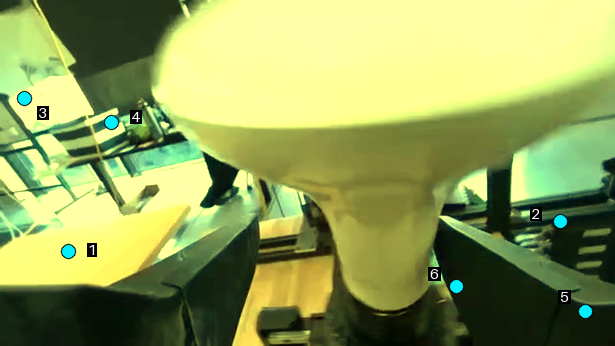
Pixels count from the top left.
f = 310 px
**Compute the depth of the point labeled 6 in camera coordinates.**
3.5 inches.

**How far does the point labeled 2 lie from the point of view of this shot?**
24.4 inches.

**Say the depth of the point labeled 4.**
76.3 inches.

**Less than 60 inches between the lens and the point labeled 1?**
Yes.

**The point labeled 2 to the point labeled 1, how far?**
49.1 inches.

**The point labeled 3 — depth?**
109.1 inches.

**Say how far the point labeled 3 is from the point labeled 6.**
150.1 inches.

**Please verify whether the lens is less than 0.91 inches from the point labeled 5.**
No.

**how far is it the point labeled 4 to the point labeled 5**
91.2 inches.

